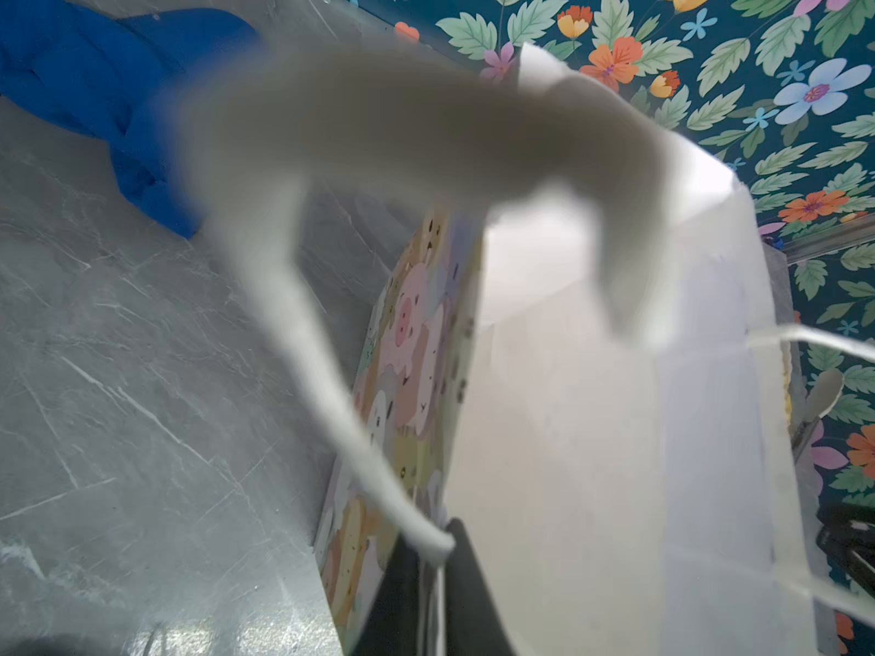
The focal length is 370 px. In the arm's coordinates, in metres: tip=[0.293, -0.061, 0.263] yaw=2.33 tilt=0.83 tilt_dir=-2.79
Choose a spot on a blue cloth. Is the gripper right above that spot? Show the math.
Blue cloth: pixel (85, 69)
Spot straight below the gripper: (313, 474)
Offset right in the image ≈ -0.182 m
Offset up in the image ≈ 0.257 m
Image right, in the arm's axes = (cos(yaw), sin(yaw)) = (cos(2.33), sin(2.33)) = (-0.688, 0.725)
Image up, in the arm's axes = (-sin(yaw), cos(yaw)) = (-0.725, -0.688)
Move = offset right * image right + offset up * image up = -0.182 * (-0.688, 0.725) + 0.257 * (-0.725, -0.688) = (-0.061, -0.309) m
New position = tip + move = (0.293, -0.061) + (-0.061, -0.309) = (0.232, -0.370) m
Distance to move = sqrt((-0.061)^2 + (-0.309)^2) = 0.315 m
Lined up (within 0.02 m)? 0.315 >= 0.02, so no
